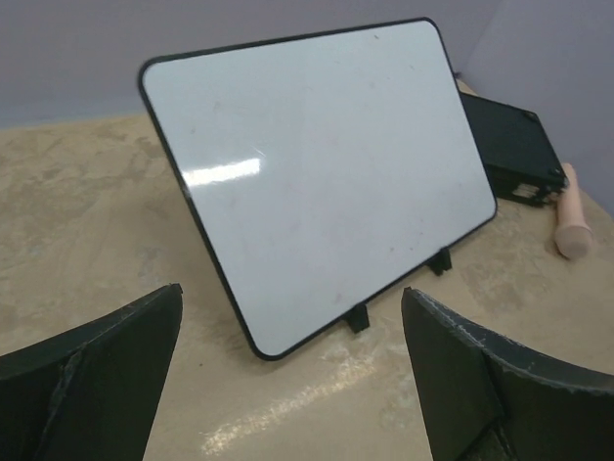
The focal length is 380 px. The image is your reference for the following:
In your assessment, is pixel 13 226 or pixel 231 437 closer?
pixel 231 437

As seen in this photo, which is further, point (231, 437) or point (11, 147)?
point (11, 147)

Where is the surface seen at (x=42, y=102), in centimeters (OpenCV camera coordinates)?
(-35.8, -17.3, 51.6)

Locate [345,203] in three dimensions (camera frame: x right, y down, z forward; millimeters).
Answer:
(43, -30, 421)

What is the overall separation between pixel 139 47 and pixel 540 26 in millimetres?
739

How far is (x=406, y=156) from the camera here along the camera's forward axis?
47.4 centimetres

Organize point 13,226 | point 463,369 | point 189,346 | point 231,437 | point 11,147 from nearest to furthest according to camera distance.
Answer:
point 463,369 < point 231,437 < point 189,346 < point 13,226 < point 11,147

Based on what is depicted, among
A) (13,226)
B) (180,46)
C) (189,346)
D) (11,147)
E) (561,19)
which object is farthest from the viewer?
(561,19)

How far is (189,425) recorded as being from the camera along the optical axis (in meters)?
0.335

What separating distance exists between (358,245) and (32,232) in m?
0.356

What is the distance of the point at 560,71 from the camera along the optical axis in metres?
0.728

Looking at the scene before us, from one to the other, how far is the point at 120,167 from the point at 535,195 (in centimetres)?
62.8

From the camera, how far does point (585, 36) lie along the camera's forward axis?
681 millimetres

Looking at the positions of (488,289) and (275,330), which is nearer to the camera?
(275,330)

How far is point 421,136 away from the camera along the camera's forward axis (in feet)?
1.613

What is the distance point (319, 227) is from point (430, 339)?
290 millimetres

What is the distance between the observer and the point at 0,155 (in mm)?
468

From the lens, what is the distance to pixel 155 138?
0.543 meters

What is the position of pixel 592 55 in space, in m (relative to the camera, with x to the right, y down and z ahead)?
(0.517, -0.316, 0.677)

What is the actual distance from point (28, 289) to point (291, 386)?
0.912ft

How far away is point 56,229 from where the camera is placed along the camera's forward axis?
0.424 metres

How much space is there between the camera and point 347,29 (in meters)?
0.448

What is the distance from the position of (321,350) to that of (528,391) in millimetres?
352
